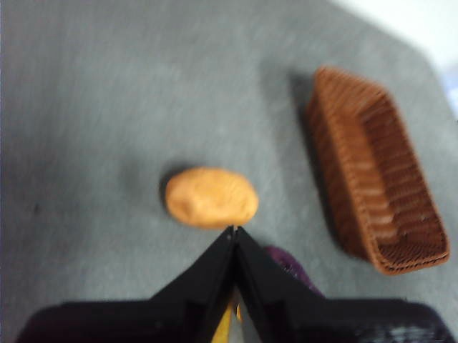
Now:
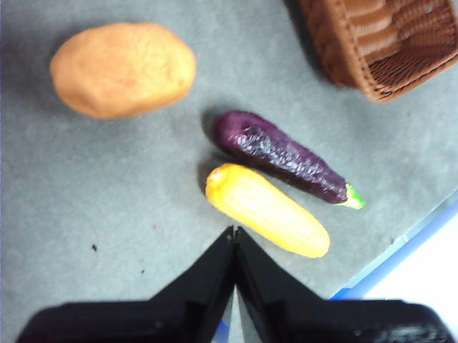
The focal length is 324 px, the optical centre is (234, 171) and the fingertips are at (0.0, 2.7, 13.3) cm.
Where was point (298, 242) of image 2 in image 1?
out of view
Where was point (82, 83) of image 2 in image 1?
[192, 197]
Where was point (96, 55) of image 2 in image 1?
[206, 183]
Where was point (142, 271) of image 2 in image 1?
out of view
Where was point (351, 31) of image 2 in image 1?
[366, 215]
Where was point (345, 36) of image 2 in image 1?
[361, 217]
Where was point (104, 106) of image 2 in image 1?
[197, 214]
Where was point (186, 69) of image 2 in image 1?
[253, 207]
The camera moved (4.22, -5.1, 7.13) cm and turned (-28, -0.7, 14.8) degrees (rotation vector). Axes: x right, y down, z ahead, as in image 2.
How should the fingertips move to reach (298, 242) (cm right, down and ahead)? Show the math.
Match in image 1: out of view, so can't triangulate
Depth ≈ 27.0 cm
Right of the camera = (x − centre x) × depth / focal length = (298 − 234) × 27.0 / 324 = 5.3 cm
Down from the camera = (y − centre y) × depth / focal length = (242 − 171) × 27.0 / 324 = 5.9 cm
Offset = (right, down, depth) − fingertips = (5.3, 5.9, 27.0) − (0.0, 2.7, 13.3) = (5.3, 3.2, 13.7) cm
Is that point where the fingertips would close? no
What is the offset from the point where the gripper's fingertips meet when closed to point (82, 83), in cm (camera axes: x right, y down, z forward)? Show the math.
Match in image 1: (192, 197)
Lens distortion: small
With the camera's turn undone = (192, 197) rotated by (28, 0.7, -14.8) degrees = (180, 44)
Shift in x = 180 − 82 = 98 px
Pixels from centre = 180 − 234 = -54 px
Depth = (focal length × move right − pixels from centre × move ahead) / shift = (324 × 4.22 − (-54) × 7.13) / 98 = (1367.28 − (-385.02)) / 98 = 1752.3 / 98 = 17.9 cm
Right of the camera = (x − centre x) × depth / focal length = (82 − 234) × 17.9 / 324 = -8.4 cm
Down from the camera = (y − centre y) × depth / focal length = (83 − 171) × 17.9 / 324 = -4.9 cm
Offset = (right, down, depth) − fingertips = (-8.4, -4.9, 17.9) − (0.0, 2.7, 13.3) = (-8.4, -7.6, 4.6) cm
Is that point where the fingertips would close? no
